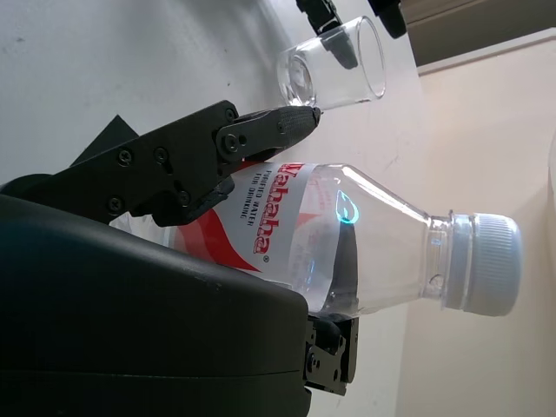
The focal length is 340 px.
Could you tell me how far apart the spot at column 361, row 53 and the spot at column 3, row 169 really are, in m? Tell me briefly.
Roughly 0.259 m.
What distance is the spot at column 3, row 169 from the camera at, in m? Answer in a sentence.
The spot at column 3, row 169 sits about 0.141 m away.
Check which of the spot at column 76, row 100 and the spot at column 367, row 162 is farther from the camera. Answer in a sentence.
I think the spot at column 367, row 162.
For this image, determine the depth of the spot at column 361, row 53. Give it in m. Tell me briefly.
0.285 m from the camera.
